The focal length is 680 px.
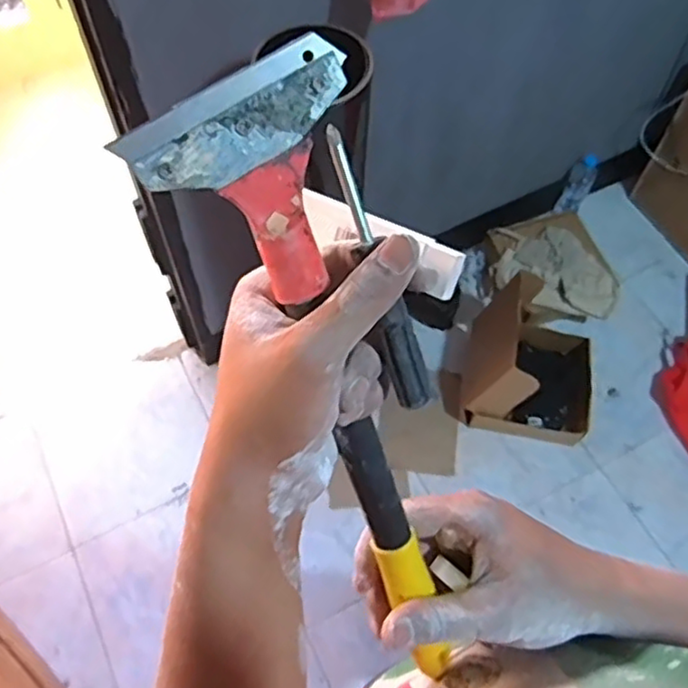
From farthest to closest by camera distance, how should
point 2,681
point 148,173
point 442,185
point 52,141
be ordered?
point 52,141
point 442,185
point 2,681
point 148,173

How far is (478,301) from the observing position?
1871mm

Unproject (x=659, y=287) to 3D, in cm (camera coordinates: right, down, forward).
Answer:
(84.5, -15.4, 184.7)

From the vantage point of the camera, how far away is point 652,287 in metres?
1.841

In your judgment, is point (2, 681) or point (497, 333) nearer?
point (2, 681)

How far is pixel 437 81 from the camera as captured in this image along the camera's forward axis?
1.512 metres

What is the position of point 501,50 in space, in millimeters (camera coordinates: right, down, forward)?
(342, -640, 1475)

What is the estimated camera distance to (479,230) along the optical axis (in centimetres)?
188.1

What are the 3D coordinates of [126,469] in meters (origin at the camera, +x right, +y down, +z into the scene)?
(-0.505, 0.290, 1.564)

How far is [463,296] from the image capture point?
6.089 ft

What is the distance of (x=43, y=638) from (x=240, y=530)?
1.398 metres

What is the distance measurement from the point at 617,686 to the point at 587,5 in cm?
144.0

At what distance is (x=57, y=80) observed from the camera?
2.246 m

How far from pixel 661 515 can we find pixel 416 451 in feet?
1.862

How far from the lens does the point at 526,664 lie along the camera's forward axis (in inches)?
15.17

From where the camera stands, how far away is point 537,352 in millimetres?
1708

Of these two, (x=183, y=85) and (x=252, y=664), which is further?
(x=183, y=85)

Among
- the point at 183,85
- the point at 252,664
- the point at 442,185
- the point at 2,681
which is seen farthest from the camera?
the point at 442,185

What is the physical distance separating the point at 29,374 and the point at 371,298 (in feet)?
5.633

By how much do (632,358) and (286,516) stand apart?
1631 millimetres

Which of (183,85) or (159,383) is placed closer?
(183,85)

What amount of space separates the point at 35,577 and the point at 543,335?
1311mm

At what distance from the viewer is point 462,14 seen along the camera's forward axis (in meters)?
1.390
